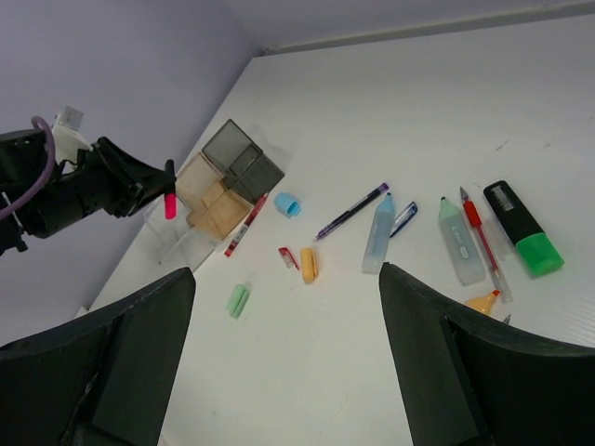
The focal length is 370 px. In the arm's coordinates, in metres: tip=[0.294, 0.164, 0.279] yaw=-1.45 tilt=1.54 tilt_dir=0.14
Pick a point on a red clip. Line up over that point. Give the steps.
Red clip: at (290, 260)
Spot straight below the gripper: (455, 397)
Gap right in the picture ≈ -0.168 m
Gap up in the picture ≈ 0.194 m
Picture right, in the arm's axes = (cos(yaw), sin(yaw)) = (cos(-1.45), sin(-1.45)) = (0.121, -0.993)
Picture up, in the arm's axes = (-sin(yaw), cos(yaw)) = (0.993, 0.121)
Move = gap right × picture right + gap up × picture up = -0.168 × (0.121, -0.993) + 0.194 × (0.993, 0.121) = (0.172, 0.190) m
Target = tip + move = (0.294, 0.164) + (0.172, 0.190) = (0.466, 0.354) m
Length of the move = √(0.172² + 0.190²) = 0.256 m
Lined up before the move (within 0.02 m)? 0.256 ≥ 0.02, so no
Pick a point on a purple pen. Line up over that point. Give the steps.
Purple pen: at (383, 188)
Spot straight below the gripper: (455, 397)
Gap right in the picture ≈ -0.021 m
Gap up in the picture ≈ 0.243 m
Picture right, in the arm's axes = (cos(yaw), sin(yaw)) = (cos(-1.45), sin(-1.45)) = (0.121, -0.993)
Picture up, in the arm's axes = (-sin(yaw), cos(yaw)) = (0.993, 0.121)
Move = gap right × picture right + gap up × picture up = -0.021 × (0.121, -0.993) + 0.243 × (0.993, 0.121) = (0.239, 0.050) m
Target = tip + move = (0.294, 0.164) + (0.239, 0.050) = (0.533, 0.214) m
Length of the move = √(0.239² + 0.050²) = 0.244 m
Lined up before the move (within 0.02 m)? 0.244 ≥ 0.02, so no
